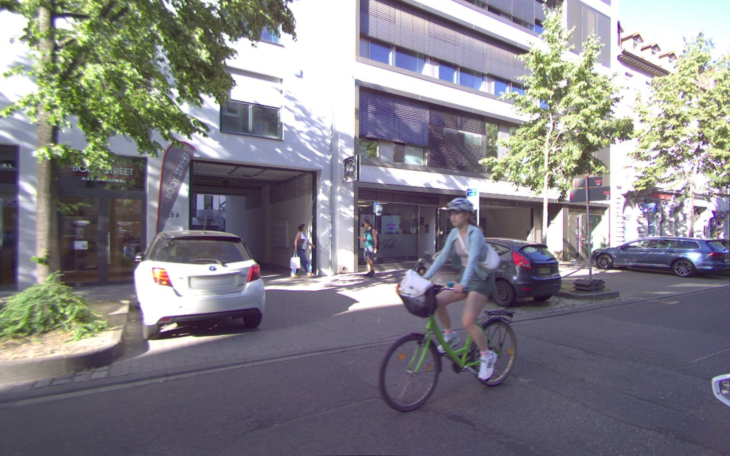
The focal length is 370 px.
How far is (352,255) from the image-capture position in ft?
43.8

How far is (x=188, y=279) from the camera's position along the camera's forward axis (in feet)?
16.7

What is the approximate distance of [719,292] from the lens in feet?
32.8

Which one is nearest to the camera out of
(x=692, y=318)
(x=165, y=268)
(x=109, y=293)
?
(x=165, y=268)

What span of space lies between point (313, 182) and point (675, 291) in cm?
1113

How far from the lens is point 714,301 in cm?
850

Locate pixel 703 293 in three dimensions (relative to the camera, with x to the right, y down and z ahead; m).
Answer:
(8.80, 1.58, 9.82)

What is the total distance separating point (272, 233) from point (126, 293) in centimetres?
980

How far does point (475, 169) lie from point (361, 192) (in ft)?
18.9

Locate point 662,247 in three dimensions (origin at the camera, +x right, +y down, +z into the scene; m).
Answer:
(11.57, 0.62, 14.69)

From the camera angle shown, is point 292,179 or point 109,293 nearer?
point 109,293

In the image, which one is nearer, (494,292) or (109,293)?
(494,292)

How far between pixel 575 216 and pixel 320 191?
1530 centimetres

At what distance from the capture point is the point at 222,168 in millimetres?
13936

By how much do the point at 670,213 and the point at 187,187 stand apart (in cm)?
3091

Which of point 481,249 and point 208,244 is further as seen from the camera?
point 208,244

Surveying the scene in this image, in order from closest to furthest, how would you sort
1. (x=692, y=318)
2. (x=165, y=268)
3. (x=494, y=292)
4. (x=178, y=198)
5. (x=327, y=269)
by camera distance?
(x=494, y=292) → (x=165, y=268) → (x=692, y=318) → (x=178, y=198) → (x=327, y=269)

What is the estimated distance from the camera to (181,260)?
5.27 m

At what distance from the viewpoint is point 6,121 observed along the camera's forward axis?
348 inches

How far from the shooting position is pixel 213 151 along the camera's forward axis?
36.5ft

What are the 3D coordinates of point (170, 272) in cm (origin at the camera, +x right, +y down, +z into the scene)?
(-271, 55, 515)

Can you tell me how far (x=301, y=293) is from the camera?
29.5 feet

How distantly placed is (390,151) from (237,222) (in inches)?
526
